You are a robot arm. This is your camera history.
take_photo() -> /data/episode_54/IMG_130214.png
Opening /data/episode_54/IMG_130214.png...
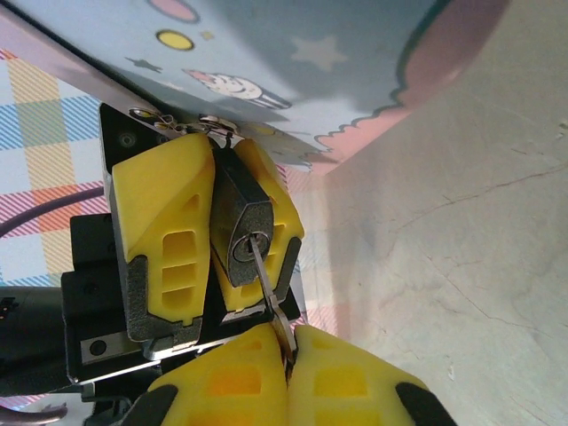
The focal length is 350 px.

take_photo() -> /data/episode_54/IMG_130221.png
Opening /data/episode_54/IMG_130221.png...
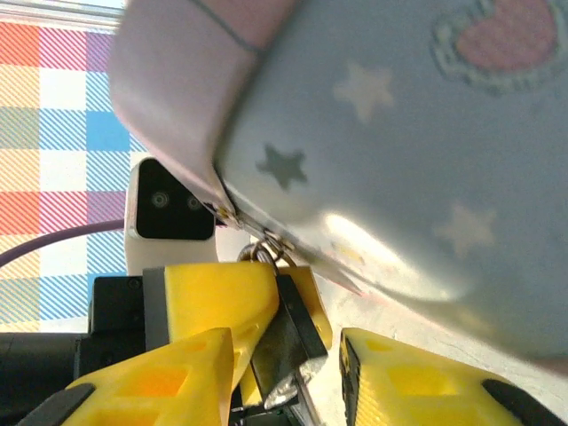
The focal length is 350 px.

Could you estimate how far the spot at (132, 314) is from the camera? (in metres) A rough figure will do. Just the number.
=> 0.15
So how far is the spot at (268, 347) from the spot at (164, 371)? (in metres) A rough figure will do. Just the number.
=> 0.04
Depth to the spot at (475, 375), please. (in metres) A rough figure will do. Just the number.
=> 0.07
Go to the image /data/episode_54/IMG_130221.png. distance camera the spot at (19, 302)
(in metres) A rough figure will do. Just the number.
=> 0.68
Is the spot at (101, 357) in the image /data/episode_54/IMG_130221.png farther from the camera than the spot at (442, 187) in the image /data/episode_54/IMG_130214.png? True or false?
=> false
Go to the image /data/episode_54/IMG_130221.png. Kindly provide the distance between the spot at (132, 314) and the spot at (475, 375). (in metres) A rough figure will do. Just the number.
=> 0.13
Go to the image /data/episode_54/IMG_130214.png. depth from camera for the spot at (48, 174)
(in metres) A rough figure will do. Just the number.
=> 0.70
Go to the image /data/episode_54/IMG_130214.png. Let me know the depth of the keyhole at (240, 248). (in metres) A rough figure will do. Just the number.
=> 0.10
